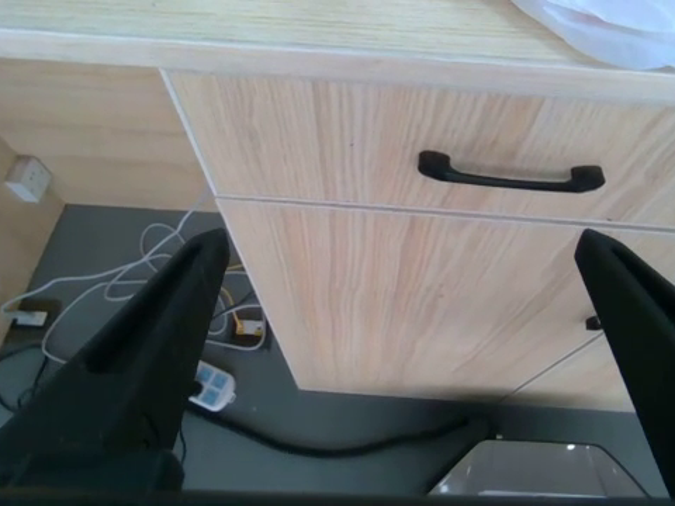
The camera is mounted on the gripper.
Input: Which sits further from the lens, pixel (x=359, y=427) or pixel (x=218, y=120)?
Output: pixel (x=359, y=427)
Input: Who's closer to the camera, pixel (x=653, y=148) or pixel (x=224, y=375)?
Output: pixel (x=653, y=148)
Input: What's the depth of pixel (x=523, y=198) in this frame?
Output: 335 millimetres
Input: How far is pixel (x=142, y=35) from where the picture was taken?
Output: 245 millimetres
Input: How far does pixel (x=76, y=187) lie from the point of view of this shot?
Output: 1144 millimetres
Input: Judging from the image, how far is pixel (x=218, y=120) from pixel (x=76, y=187)?
Output: 1013 millimetres
